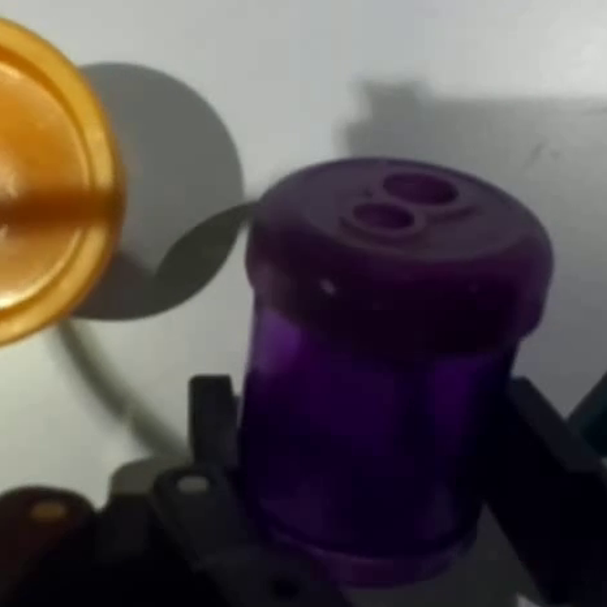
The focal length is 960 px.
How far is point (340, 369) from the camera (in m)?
0.14
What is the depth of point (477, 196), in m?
0.15
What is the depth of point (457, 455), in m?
0.14
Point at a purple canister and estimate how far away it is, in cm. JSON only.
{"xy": [401, 258], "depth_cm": 13.0}
